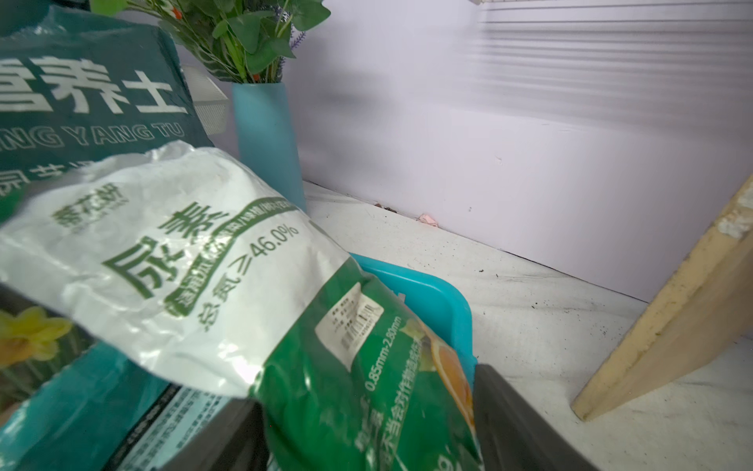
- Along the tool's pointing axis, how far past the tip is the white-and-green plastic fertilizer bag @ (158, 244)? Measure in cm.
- 2.5 cm in the pointing direction.
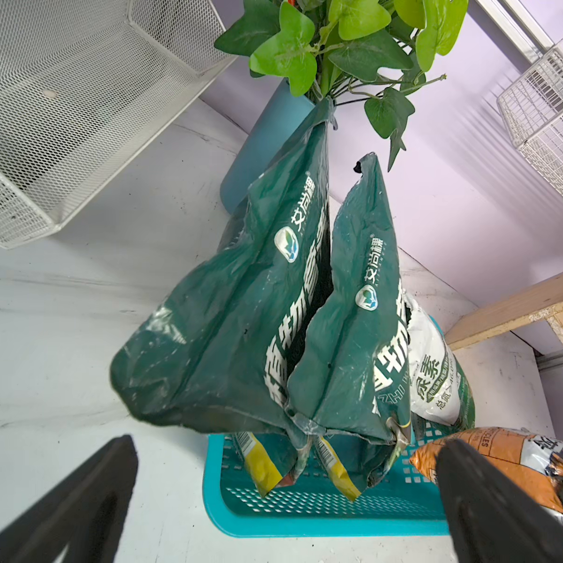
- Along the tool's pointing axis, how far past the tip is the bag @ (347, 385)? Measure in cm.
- 9.2 cm in the pointing direction.
